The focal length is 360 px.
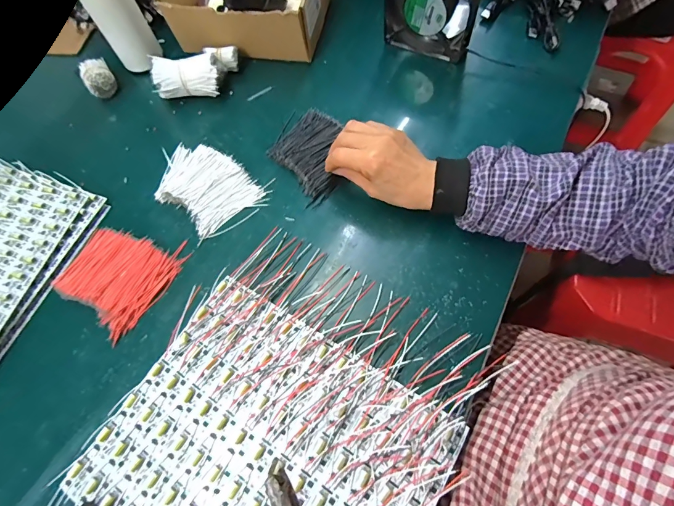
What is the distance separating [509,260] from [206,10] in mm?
517

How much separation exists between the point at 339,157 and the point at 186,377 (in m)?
0.276

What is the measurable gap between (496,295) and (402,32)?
16.07 inches

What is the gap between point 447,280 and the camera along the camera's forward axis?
0.385 metres

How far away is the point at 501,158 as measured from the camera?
35.7 cm

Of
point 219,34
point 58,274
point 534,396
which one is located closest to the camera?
point 534,396

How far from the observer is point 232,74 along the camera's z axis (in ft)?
1.847

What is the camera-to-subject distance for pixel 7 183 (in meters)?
0.463

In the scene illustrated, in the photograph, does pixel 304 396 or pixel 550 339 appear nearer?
pixel 304 396

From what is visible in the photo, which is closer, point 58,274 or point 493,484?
point 493,484

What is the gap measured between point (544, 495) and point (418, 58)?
1.825 ft

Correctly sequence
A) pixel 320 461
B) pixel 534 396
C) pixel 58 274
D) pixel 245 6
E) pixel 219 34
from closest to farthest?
pixel 320 461 < pixel 534 396 < pixel 58 274 < pixel 245 6 < pixel 219 34

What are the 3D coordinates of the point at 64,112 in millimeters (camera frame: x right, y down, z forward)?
(-407, -210, 536)

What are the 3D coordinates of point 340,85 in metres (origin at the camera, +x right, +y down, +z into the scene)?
(0.006, -0.247, 0.529)

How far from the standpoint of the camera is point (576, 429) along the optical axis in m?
0.301

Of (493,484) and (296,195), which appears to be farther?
(296,195)

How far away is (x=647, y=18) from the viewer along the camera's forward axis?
0.828 meters

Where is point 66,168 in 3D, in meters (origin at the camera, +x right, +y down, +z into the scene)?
(-0.367, -0.114, 0.487)

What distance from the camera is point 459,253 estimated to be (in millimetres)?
396

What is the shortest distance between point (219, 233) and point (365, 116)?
0.252 meters

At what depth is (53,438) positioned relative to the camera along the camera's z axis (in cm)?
34.9

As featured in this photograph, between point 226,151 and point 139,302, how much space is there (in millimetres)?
223

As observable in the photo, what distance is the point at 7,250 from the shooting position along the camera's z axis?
16.36 inches
